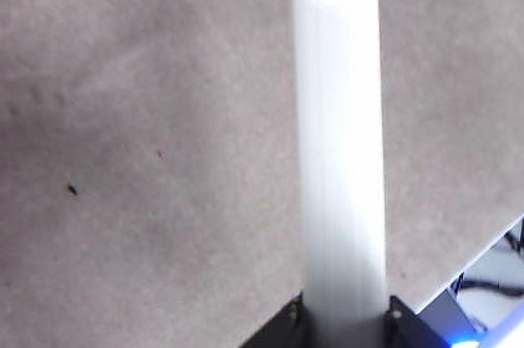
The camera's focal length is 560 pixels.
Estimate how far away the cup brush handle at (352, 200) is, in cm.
11.5
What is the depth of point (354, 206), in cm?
11.4
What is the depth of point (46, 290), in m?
0.252
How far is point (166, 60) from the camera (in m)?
0.295
